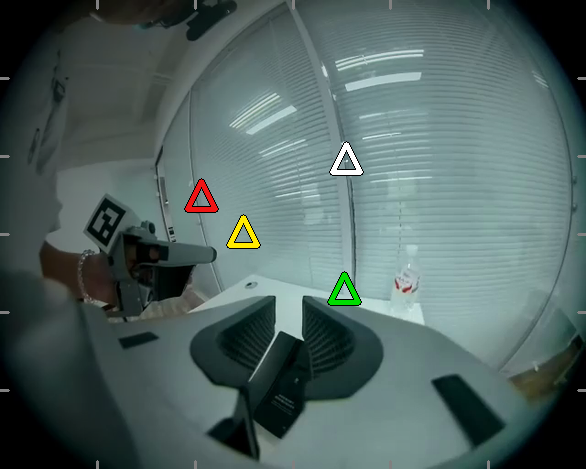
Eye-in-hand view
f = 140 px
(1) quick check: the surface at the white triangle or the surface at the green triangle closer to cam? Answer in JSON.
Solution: {"value": "surface at the white triangle"}
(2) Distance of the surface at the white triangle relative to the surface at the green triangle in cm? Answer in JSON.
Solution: {"value_cm": 46.2}
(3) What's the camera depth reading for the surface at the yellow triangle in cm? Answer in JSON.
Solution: {"value_cm": 76.1}
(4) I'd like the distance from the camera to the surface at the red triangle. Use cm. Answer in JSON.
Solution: {"value_cm": 93.0}
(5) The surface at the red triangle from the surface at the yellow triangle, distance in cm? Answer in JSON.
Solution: {"value_cm": 53.2}
